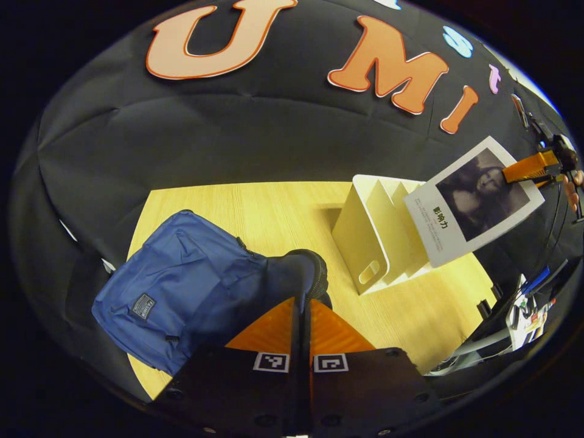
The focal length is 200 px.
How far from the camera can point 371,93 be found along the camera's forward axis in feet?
1.260

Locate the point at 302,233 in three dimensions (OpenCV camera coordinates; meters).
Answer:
(0.028, 0.045, 0.518)

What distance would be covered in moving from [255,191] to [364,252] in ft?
1.280

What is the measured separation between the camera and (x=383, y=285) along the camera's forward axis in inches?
16.45

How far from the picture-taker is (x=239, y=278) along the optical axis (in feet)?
1.087

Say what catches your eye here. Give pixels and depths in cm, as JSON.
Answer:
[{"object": "bookshelf", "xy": [371, 237], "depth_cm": 36.5}, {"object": "wooden table", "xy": [274, 213], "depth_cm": 55.3}, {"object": "blue schoolbag", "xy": [182, 292], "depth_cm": 27.7}]

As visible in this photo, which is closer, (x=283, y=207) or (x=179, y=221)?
(x=179, y=221)

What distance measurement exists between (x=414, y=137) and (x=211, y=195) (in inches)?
29.30

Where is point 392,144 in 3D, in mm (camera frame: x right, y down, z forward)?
(350, -299, 572)

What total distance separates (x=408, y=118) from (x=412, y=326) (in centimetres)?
69.6

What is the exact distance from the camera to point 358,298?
40.2 centimetres

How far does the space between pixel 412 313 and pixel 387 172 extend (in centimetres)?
59.8

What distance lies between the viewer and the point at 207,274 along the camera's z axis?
0.313m

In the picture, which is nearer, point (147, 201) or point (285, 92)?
point (285, 92)

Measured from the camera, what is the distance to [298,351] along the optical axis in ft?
0.245

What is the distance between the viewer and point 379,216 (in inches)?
17.45

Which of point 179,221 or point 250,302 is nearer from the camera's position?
point 250,302

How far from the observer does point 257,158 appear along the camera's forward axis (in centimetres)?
54.1
